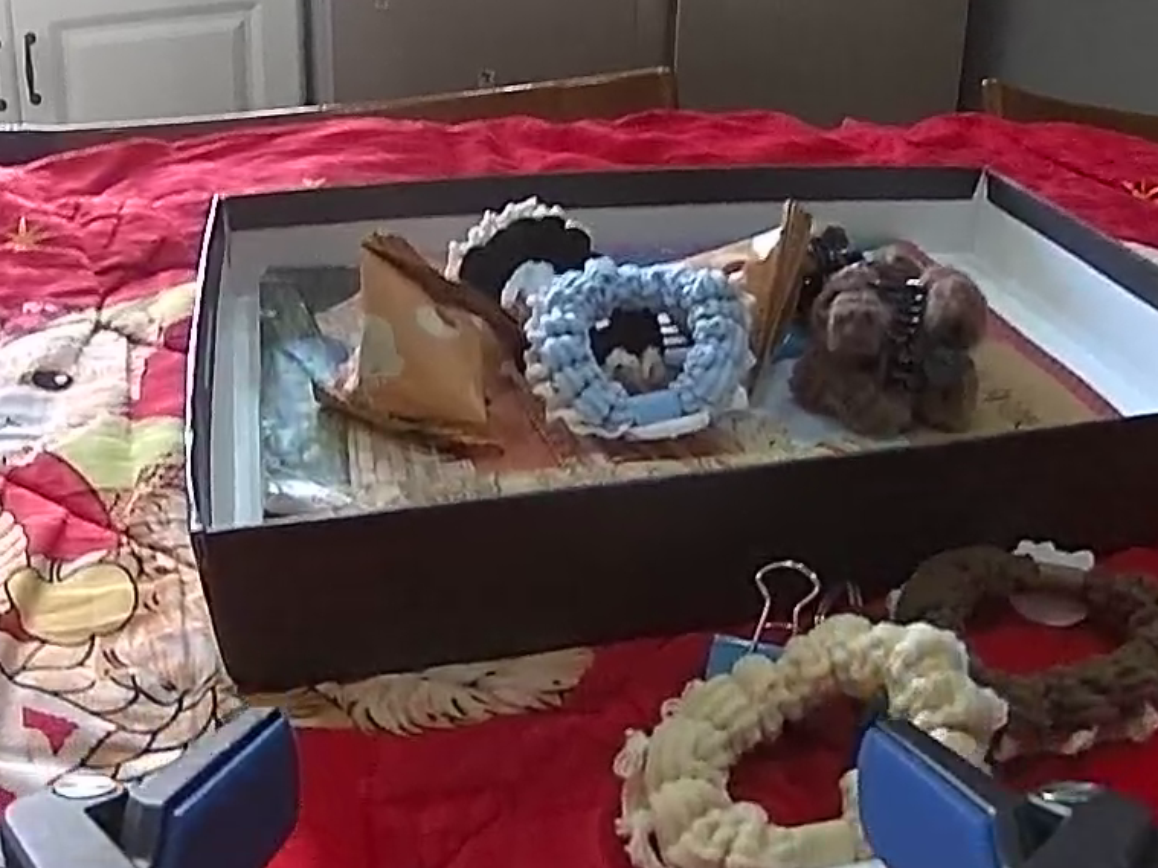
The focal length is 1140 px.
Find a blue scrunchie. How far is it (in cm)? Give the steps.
Location: (708, 308)
Opposite edges: (527, 347), (749, 347)
Span in the image = 749 - 527 = 222 px
Actual span ≈ 6.1 cm
Depth = focal length × actual span / span in the image = 1140 × 6.1 / 222 = 31.3 cm
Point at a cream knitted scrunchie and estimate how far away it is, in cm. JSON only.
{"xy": [699, 845], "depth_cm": 18.3}
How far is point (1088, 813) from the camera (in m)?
0.095
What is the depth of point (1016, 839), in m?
0.101
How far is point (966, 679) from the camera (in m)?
0.199
